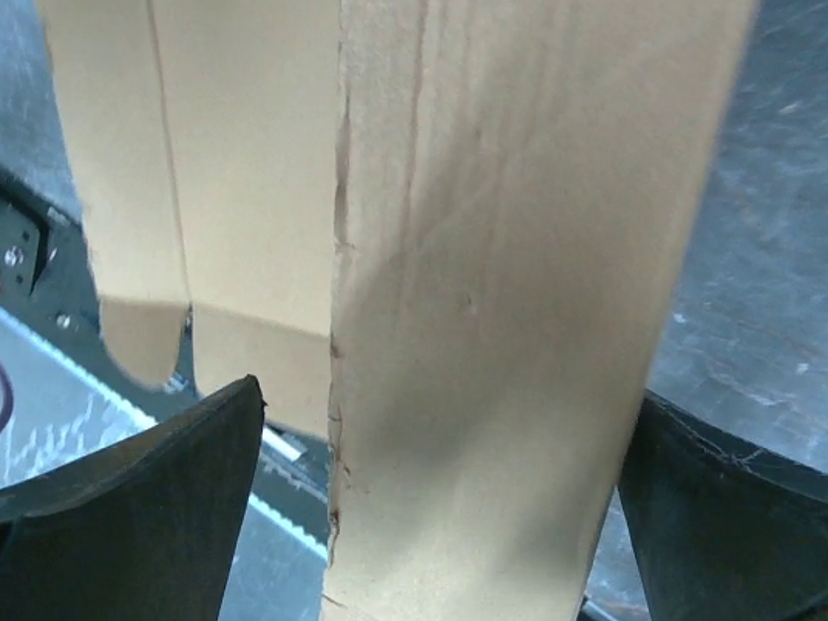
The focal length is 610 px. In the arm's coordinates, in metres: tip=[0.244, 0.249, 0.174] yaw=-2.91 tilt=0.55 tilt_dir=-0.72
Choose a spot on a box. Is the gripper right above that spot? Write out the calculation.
Box: pixel (501, 263)
Where the gripper would land: (431, 394)
Offset right in the image ~ 0.021 m
Offset up in the image ~ 0.043 m
Image right, in the arm's axes = (cos(yaw), sin(yaw)) = (cos(-2.91), sin(-2.91)) = (-0.973, -0.230)
Image up, in the arm's axes = (-sin(yaw), cos(yaw)) = (0.230, -0.973)
Move = offset right * image right + offset up * image up = 0.021 * (-0.973, -0.230) + 0.043 * (0.230, -0.973) = (-0.011, -0.047) m
Target = tip + move = (0.244, 0.249) + (-0.011, -0.047) = (0.233, 0.202) m
Distance to move = sqrt((-0.011)**2 + (-0.047)**2) = 0.048 m
Lined up (within 0.02 m)? 0.048 >= 0.02, so no
